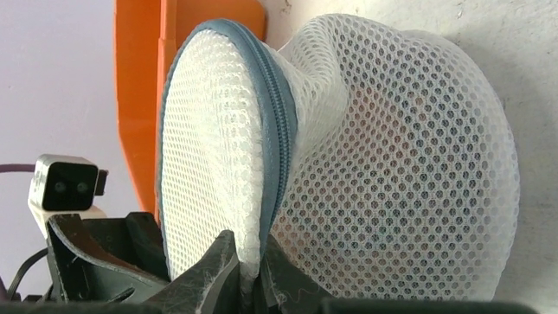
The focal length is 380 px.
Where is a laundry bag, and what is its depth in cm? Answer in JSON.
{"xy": [336, 137], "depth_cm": 16.4}
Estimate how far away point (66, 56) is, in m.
0.762
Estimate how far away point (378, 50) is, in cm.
16.2
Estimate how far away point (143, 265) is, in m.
0.289
